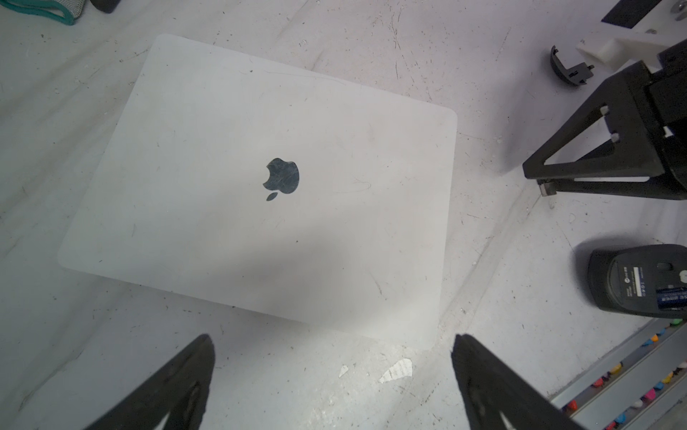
Q1. Which way is the apple logo near (282, 181) from the hand, and how far along each of the hand's axes?
A1. 1.9 inches to the left, then 0.6 inches up, then 5.4 inches forward

